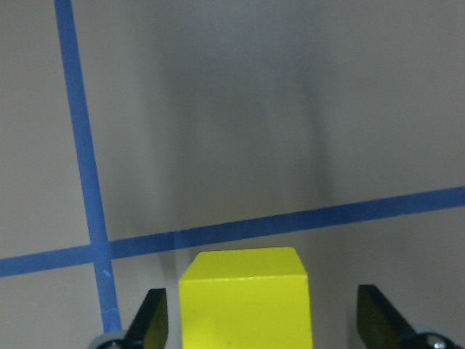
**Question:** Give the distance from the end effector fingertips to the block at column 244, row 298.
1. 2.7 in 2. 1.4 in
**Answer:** 2

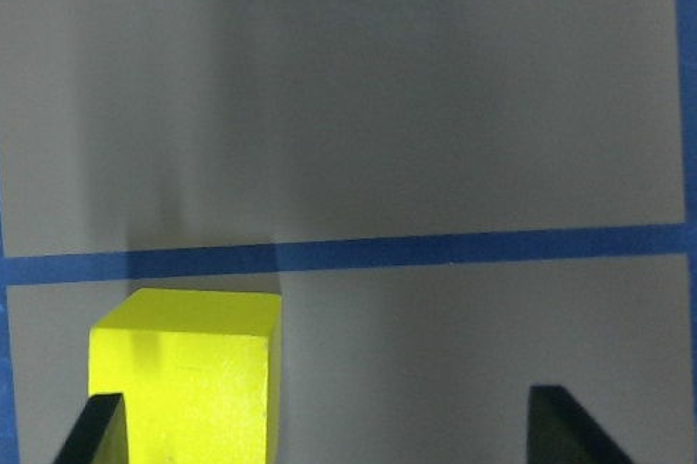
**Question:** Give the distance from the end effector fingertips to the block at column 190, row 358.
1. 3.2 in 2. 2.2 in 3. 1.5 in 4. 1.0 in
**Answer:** 3

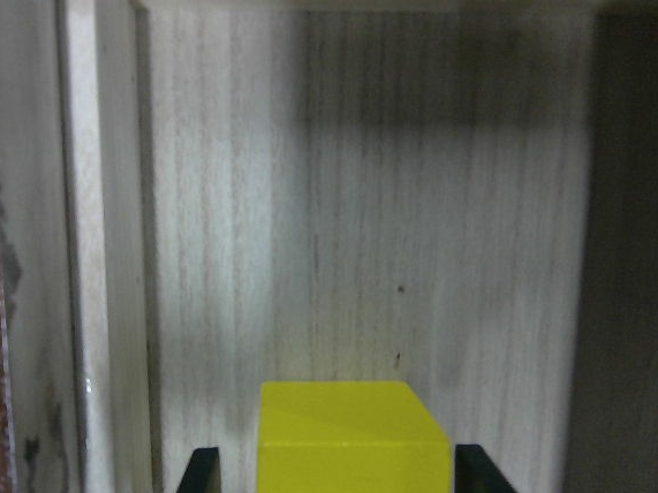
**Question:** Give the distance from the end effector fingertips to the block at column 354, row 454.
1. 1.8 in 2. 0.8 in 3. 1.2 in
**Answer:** 3

